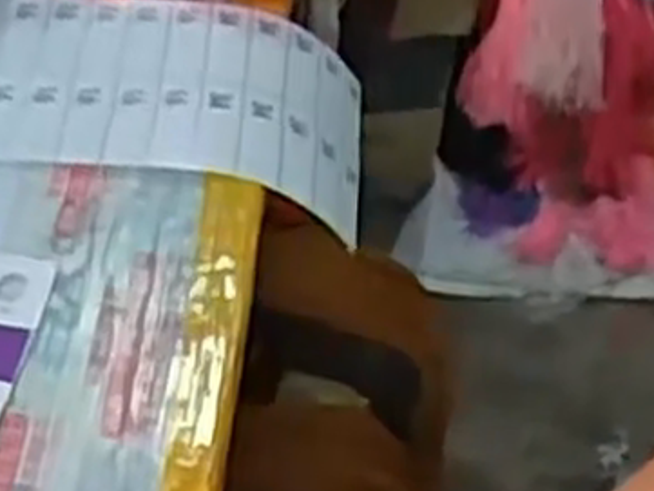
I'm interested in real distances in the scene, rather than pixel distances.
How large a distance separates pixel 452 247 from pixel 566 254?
10.8 cm

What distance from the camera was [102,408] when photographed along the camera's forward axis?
1.444ft

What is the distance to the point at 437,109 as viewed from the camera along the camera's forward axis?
4.257 ft

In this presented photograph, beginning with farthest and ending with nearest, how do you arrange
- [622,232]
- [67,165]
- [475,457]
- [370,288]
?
[622,232]
[475,457]
[370,288]
[67,165]

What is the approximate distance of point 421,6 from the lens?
1.125m

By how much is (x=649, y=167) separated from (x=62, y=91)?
91.7 centimetres

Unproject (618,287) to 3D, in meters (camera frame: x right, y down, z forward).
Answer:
(0.273, 0.039, 1.289)

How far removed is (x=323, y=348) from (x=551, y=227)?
56.6 cm

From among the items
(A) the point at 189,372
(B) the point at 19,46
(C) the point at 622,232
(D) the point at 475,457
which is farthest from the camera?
(C) the point at 622,232

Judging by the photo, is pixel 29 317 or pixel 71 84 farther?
pixel 71 84

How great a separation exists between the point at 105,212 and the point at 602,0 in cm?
93.4

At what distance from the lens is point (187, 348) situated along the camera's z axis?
0.457 m

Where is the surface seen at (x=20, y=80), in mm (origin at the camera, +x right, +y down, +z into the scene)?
(-121, -65, 545)

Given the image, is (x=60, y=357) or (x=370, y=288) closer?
(x=60, y=357)

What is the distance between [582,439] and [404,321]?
403 millimetres

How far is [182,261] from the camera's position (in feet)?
1.585

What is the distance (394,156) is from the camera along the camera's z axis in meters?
1.308

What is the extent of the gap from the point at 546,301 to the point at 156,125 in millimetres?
778

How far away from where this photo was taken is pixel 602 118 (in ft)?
4.361

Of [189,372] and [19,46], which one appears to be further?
[19,46]

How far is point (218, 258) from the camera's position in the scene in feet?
1.598

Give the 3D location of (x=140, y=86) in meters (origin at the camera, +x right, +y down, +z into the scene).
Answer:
(-0.073, -0.062, 0.541)

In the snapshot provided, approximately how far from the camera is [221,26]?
56.6 cm
